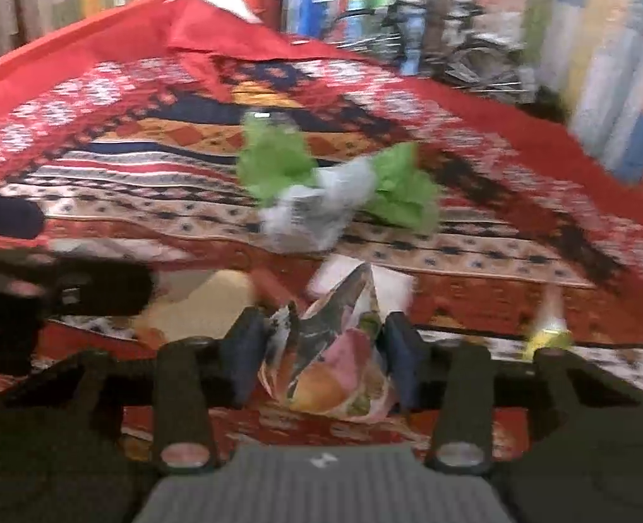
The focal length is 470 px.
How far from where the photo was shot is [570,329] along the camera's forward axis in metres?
0.216

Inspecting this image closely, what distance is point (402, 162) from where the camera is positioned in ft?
0.753

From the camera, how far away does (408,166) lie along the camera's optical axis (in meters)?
0.231

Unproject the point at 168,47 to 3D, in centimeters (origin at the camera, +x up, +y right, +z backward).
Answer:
(17.8, -13.1, -35.3)

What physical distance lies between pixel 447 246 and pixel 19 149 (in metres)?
0.303

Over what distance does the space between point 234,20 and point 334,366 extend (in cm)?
33.5

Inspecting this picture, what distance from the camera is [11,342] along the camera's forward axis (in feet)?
0.277

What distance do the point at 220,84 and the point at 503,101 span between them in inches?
8.50

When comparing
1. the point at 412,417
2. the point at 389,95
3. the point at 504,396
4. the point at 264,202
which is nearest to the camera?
the point at 504,396

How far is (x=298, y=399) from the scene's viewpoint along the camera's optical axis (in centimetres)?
11.9

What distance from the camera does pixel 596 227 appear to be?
25.8 cm

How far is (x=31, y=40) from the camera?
401mm

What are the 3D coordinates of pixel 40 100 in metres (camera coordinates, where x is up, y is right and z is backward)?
(0.120, -0.222, -0.306)

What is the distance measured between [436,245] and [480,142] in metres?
0.101

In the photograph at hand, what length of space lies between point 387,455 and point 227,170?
246mm

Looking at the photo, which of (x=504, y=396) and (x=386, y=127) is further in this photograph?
(x=386, y=127)

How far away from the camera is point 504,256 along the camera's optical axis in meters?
0.246

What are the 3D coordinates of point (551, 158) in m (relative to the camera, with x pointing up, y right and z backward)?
(0.068, 0.160, -0.292)

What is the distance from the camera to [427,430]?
0.605 ft

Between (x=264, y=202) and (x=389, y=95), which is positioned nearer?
(x=264, y=202)

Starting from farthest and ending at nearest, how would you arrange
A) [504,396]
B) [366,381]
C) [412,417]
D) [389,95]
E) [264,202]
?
1. [389,95]
2. [264,202]
3. [412,417]
4. [366,381]
5. [504,396]

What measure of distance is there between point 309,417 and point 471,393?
0.122m

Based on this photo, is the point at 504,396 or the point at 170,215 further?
the point at 170,215
